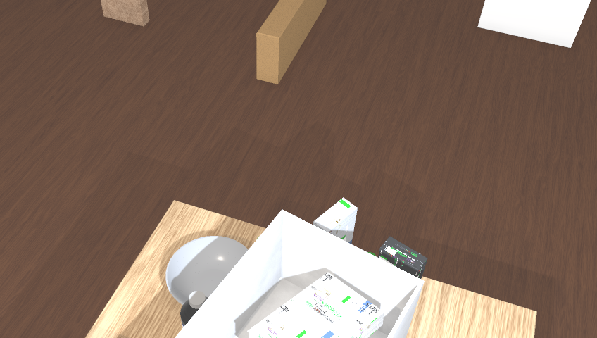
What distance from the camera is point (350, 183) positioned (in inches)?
103.47

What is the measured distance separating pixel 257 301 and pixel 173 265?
0.640ft

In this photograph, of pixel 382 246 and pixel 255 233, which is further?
pixel 255 233

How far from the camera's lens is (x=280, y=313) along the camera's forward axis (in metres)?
1.145

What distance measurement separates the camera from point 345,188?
8.557ft

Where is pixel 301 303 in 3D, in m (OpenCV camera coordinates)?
(0.006, 0.242, 1.164)

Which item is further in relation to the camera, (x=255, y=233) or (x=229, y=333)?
(x=255, y=233)

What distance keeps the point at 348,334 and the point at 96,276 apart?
141.6 cm

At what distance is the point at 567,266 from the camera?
2.388m

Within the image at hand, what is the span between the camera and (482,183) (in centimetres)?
265.9

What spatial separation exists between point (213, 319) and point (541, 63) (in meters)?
2.633

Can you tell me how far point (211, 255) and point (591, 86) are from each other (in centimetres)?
243.4

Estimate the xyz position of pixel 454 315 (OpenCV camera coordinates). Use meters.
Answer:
(0.327, 0.307, 1.353)

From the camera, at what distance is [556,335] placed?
218.8 centimetres

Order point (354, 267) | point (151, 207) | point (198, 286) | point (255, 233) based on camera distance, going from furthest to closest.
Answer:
1. point (151, 207)
2. point (255, 233)
3. point (198, 286)
4. point (354, 267)

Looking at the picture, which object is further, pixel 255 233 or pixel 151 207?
pixel 151 207

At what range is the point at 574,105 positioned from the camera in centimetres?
302.8

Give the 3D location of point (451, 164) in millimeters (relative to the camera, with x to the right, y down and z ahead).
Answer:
(648, -19, 2727)

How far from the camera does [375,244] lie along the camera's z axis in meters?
2.420

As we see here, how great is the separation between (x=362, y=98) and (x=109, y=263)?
1.368 meters

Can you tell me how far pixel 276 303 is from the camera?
135.2cm

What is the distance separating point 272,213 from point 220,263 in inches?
43.23

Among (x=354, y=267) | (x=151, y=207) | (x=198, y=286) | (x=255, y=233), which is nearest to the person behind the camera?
(x=354, y=267)
